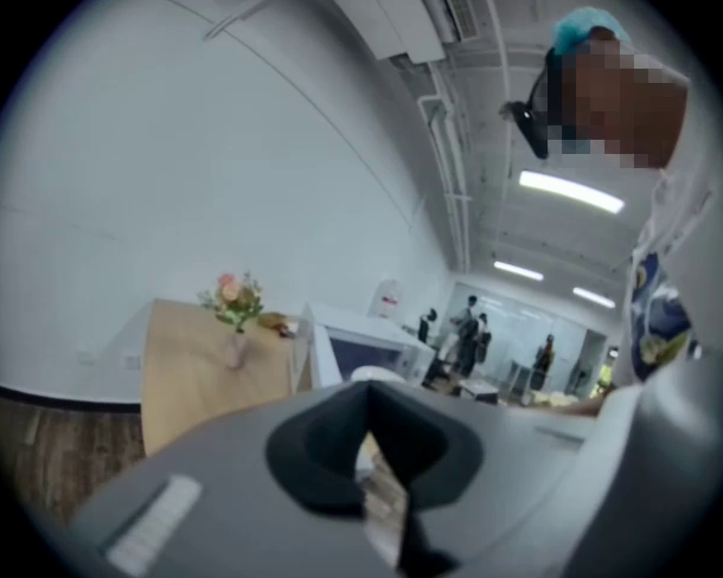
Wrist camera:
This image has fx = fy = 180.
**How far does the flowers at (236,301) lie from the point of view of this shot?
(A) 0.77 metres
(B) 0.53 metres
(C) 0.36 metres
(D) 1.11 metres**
(C) 0.36 metres

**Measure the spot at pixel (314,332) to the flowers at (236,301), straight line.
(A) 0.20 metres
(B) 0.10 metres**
(A) 0.20 metres

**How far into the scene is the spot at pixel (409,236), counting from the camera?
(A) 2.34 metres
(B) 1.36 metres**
(A) 2.34 metres

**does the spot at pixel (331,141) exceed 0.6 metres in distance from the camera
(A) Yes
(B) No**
(A) Yes

